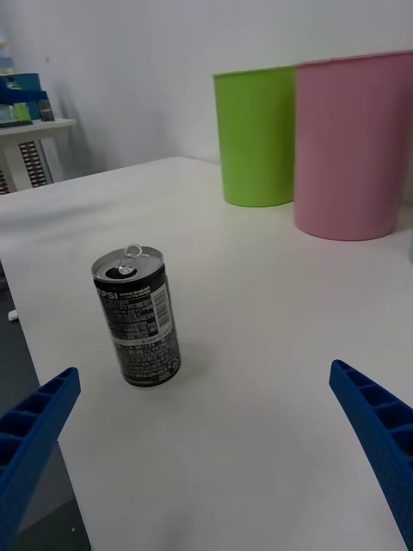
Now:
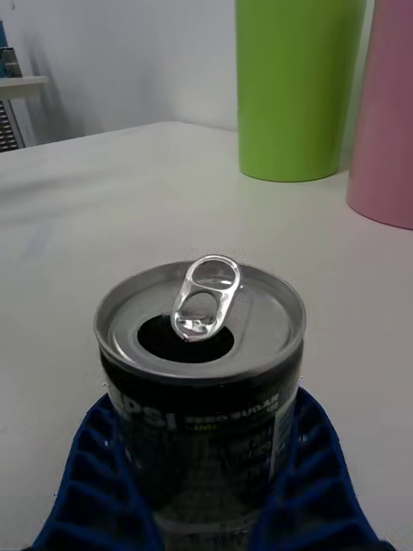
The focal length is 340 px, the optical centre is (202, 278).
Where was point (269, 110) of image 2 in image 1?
[239, 156]
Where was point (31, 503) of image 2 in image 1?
[80, 367]
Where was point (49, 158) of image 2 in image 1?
[79, 191]
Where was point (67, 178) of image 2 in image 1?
[93, 206]
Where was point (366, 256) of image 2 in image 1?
[291, 255]
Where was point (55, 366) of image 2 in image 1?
[90, 315]
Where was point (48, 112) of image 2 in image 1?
[74, 147]
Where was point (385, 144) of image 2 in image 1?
[307, 181]
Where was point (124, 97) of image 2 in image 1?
[139, 137]
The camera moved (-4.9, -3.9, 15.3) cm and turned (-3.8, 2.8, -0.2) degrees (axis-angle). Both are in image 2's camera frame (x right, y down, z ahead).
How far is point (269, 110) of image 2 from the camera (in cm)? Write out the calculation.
In image 1: (239, 156)
Lens distortion: small
Corrected for the turn = (239, 156) rotated by (3.8, -2.8, 0.2) degrees = (223, 131)
Shift in x = 223 - 269 = -46 px
Pixels from centre = 223 - 202 = 21 px
Depth = (focal length * move right - pixels from centre * move ahead) / shift = (340 * (-4.9) - 21 * 15.3) / (-46) = (-1666 - 321.3) / (-46) = -1987.3 / (-46) = 43.2 cm
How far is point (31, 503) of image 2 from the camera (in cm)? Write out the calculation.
In image 1: (80, 367)
Lens distortion: too large to triangulate
Estimated depth ~ 14.6 cm
